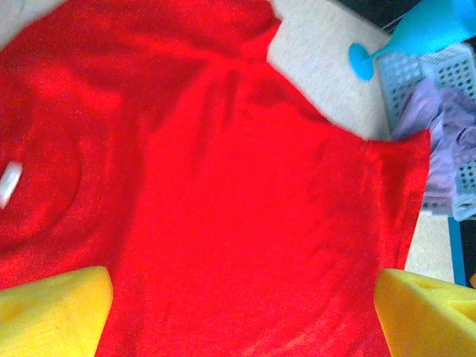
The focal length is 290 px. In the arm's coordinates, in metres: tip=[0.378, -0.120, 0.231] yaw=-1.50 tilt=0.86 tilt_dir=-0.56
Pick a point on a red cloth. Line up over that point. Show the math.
Red cloth: pixel (243, 221)
Going straight down, the gripper lands at: (113, 250)
Error right in the picture ≈ 0.143 m
Error up in the picture ≈ 0.031 m
Picture right, in the arm's axes = (cos(yaw), sin(yaw)) = (cos(-1.50), sin(-1.50)) = (0.071, -0.997)
Picture up, in the arm's axes = (-sin(yaw), cos(yaw)) = (0.997, 0.071)
Move = error right × picture right + error up × picture up = 0.143 × (0.071, -0.997) + 0.031 × (0.997, 0.071) = (0.041, -0.140) m
Goal = tip + move = (0.378, -0.120) + (0.041, -0.140) = (0.419, -0.260) m
Distance to move = √(0.041² + (-0.140)²) = 0.146 m
Lined up to begin with (within 0.02 m)? 0.146 ≥ 0.02, so no
